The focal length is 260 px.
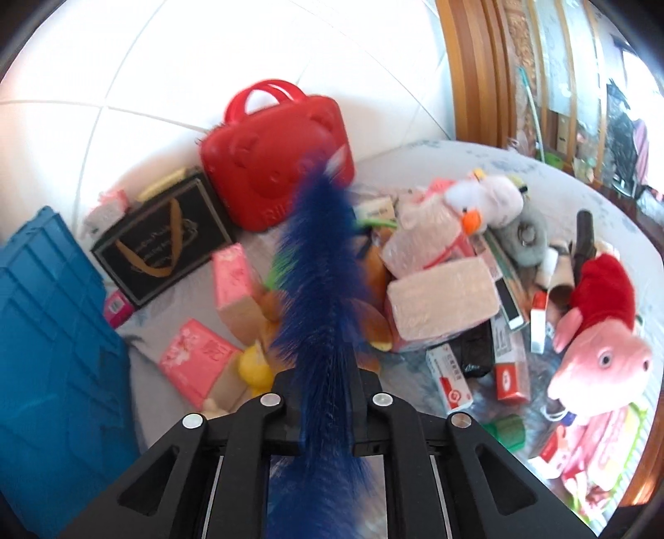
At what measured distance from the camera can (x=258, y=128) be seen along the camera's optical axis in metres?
0.39

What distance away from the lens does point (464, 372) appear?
8.73 inches

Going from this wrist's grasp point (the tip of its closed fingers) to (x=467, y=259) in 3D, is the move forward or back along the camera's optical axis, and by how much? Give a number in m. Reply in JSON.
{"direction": "forward", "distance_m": 0.055}

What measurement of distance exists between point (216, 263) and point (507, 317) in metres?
0.36

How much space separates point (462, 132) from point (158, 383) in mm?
1169

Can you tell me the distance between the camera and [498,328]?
22.6 cm

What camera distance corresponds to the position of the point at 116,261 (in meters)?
0.38

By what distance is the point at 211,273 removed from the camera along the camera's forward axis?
1.556 feet

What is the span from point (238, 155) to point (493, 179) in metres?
0.40

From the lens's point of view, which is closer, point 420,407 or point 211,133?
point 420,407

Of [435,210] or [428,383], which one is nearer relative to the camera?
[435,210]

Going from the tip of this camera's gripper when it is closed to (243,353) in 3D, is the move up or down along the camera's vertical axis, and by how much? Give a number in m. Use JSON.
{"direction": "down", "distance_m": 0.044}

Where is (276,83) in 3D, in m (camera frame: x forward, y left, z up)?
(0.383, 0.101, 0.392)

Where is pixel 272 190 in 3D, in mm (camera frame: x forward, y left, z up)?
(460, 105, 177)

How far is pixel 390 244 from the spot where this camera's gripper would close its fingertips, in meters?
0.15

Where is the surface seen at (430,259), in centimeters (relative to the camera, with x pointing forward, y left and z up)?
(21.7, -9.3, 2.1)

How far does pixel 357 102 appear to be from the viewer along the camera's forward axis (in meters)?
0.60

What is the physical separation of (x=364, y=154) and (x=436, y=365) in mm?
685

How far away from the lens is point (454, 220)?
0.678ft

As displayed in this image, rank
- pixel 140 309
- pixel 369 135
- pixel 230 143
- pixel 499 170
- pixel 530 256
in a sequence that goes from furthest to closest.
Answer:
pixel 369 135
pixel 499 170
pixel 140 309
pixel 230 143
pixel 530 256

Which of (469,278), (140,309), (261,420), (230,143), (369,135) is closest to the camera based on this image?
(261,420)

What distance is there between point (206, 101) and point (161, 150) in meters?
0.15

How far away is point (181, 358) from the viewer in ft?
0.90

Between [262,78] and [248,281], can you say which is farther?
[262,78]

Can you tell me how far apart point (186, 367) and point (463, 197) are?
1.169ft

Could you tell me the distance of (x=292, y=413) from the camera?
0.08 metres

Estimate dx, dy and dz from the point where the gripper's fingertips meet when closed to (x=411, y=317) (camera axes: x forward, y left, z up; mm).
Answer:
(48, -61, 9)
